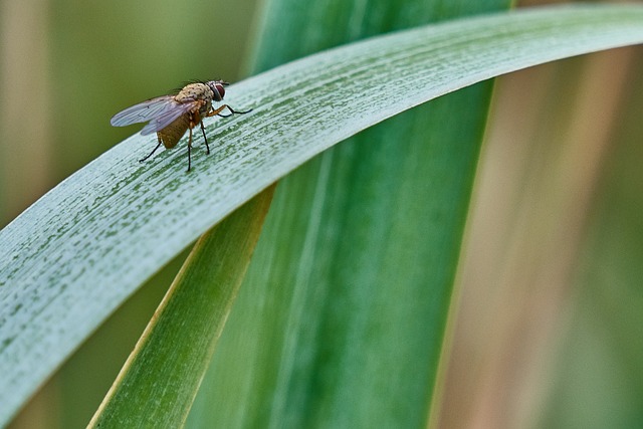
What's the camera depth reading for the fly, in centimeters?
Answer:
6.8cm.
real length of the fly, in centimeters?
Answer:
1.0cm.
